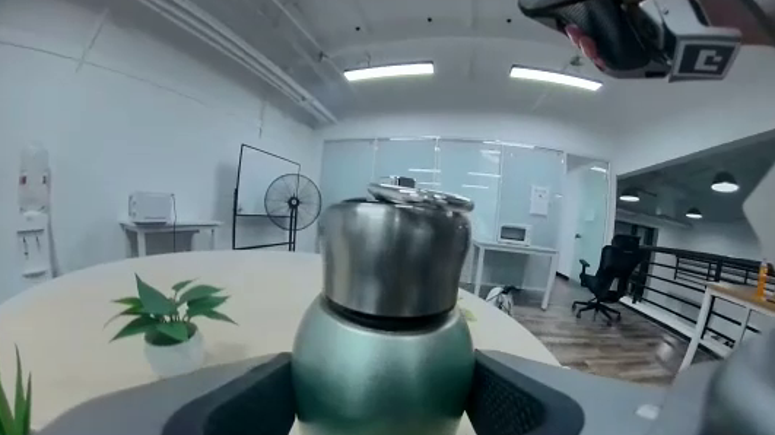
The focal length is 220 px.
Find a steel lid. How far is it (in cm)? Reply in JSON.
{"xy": [394, 257], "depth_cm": 8.8}
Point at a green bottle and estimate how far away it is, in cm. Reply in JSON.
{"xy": [386, 397], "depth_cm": 8.6}
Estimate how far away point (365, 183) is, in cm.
376.4
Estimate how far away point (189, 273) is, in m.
0.457
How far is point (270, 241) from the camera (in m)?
3.212
